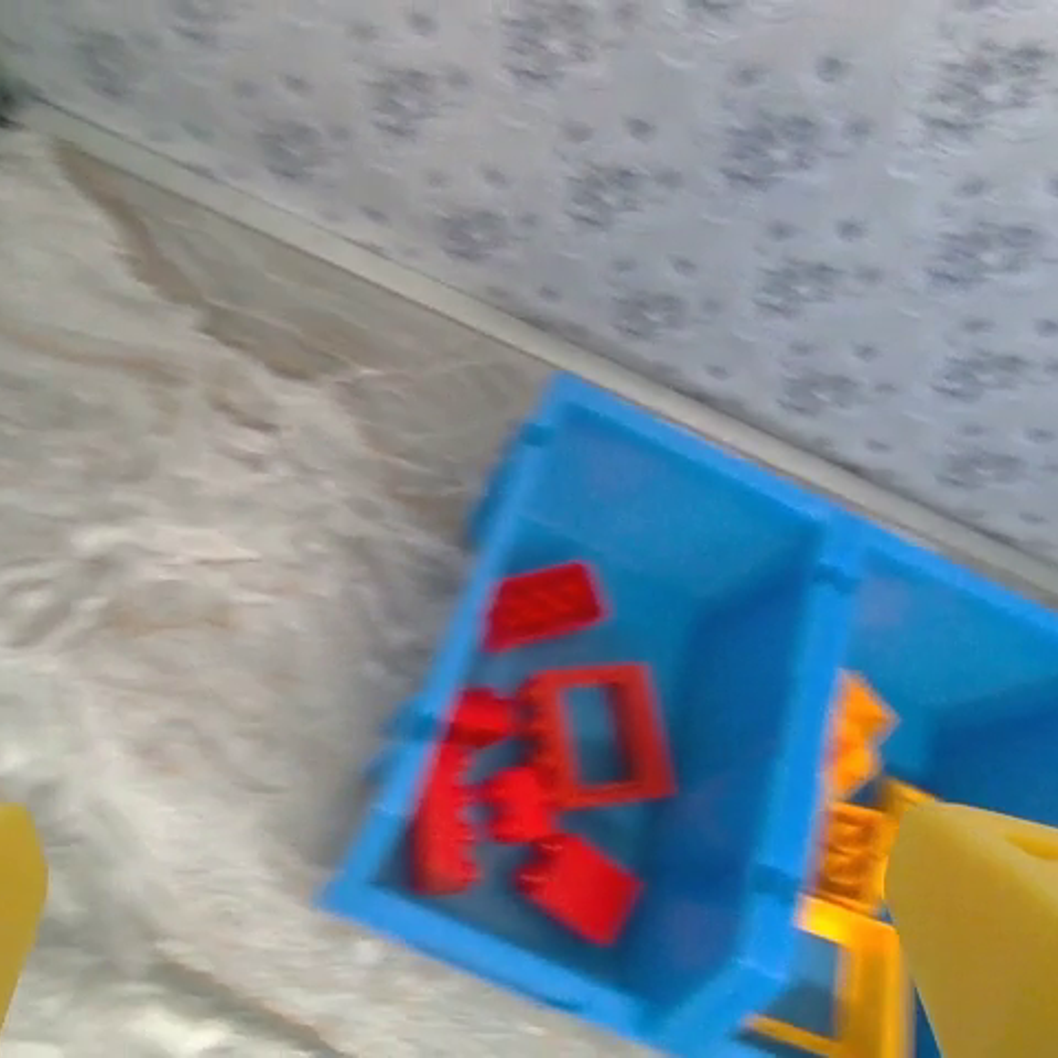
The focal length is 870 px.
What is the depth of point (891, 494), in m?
0.579
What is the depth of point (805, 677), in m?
0.356
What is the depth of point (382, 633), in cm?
43.8
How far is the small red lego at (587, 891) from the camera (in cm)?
37.0
